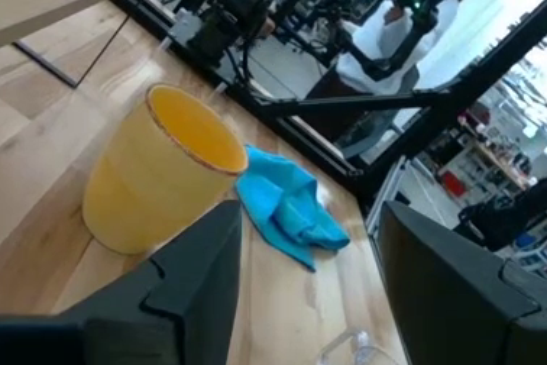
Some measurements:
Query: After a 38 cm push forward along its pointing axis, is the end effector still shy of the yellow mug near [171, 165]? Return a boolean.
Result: False
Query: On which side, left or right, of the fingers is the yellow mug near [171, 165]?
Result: Left.
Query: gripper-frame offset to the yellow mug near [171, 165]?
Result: Left by 7.6 cm / down by 5.9 cm / forward by 17.6 cm.
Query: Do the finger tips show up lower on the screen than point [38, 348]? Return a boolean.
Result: False.
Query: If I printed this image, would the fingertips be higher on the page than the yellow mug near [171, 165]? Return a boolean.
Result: False.
